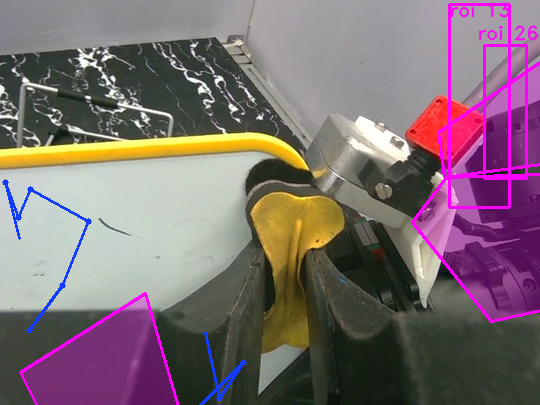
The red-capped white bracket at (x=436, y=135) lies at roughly 11.9 cm from the camera.
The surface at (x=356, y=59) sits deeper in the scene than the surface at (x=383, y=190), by 43.2 cm.
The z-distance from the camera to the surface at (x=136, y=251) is 15.4 cm.
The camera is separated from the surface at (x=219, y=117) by 60.5 cm.
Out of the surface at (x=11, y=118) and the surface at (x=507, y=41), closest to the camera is the surface at (x=507, y=41).
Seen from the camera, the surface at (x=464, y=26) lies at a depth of 41.0 cm.
